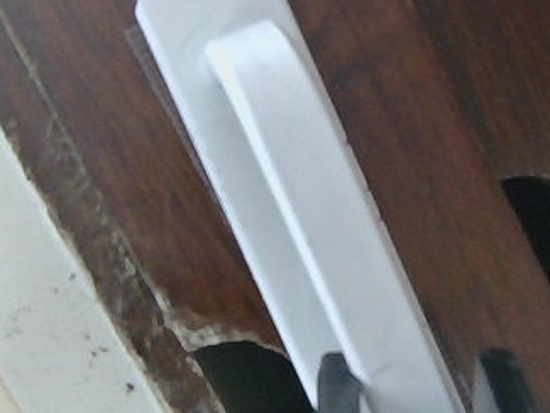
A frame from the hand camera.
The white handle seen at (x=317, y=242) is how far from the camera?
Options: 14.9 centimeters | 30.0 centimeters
14.9 centimeters
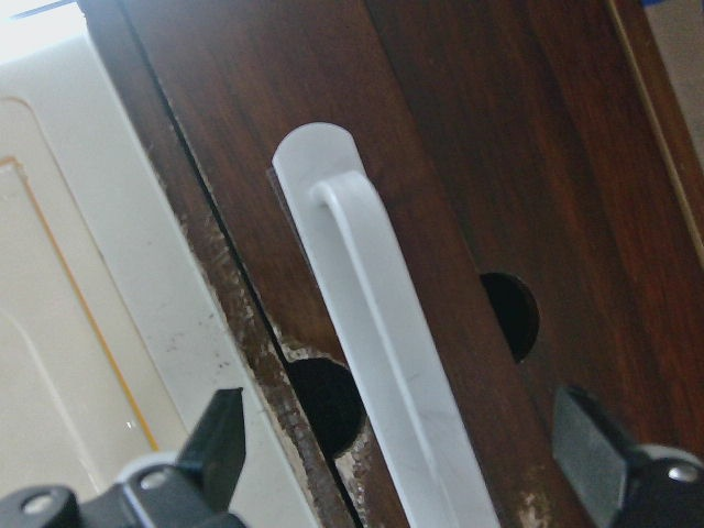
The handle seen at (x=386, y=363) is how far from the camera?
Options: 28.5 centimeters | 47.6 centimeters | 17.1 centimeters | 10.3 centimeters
17.1 centimeters
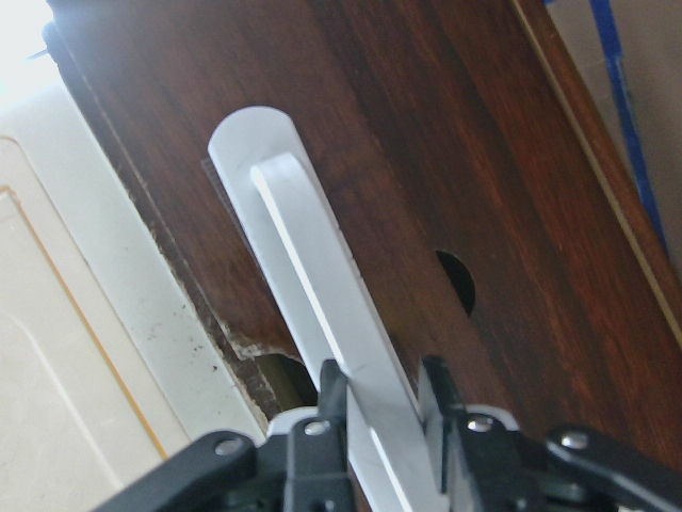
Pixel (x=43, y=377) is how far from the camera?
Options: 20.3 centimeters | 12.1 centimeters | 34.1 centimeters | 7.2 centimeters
20.3 centimeters
